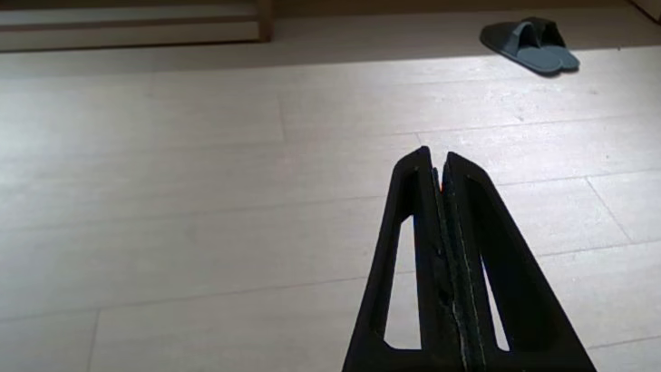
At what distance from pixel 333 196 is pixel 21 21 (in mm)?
925

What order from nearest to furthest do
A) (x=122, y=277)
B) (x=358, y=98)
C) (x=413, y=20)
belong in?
(x=122, y=277) → (x=358, y=98) → (x=413, y=20)

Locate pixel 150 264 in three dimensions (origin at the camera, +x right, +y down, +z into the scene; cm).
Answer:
(-28.9, 12.8, 99.7)

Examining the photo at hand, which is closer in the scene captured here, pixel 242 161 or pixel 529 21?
pixel 242 161

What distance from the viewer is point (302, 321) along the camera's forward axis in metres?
0.905

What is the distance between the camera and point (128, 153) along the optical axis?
1218mm

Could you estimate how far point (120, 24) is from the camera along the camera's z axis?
150.3 cm

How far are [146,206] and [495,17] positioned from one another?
3.818 feet

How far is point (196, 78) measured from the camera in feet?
4.733

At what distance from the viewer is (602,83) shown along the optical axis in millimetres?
1450

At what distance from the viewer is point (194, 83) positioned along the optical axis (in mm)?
1428

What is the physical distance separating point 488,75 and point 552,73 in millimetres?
177

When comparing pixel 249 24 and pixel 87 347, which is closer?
pixel 87 347

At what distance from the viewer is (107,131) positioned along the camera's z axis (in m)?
1.277

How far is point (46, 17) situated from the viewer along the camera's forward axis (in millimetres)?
1500

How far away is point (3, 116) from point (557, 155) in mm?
1178

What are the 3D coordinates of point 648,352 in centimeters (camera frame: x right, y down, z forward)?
(48.2, 25.2, 83.4)

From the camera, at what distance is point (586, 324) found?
877 mm

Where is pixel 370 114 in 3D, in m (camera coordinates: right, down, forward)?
(0.096, -0.162, 1.334)

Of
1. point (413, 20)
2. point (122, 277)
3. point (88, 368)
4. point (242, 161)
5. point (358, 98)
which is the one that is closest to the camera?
point (88, 368)

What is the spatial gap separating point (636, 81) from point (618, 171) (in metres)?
0.424

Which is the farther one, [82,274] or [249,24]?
[249,24]

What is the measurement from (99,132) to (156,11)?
0.429 m
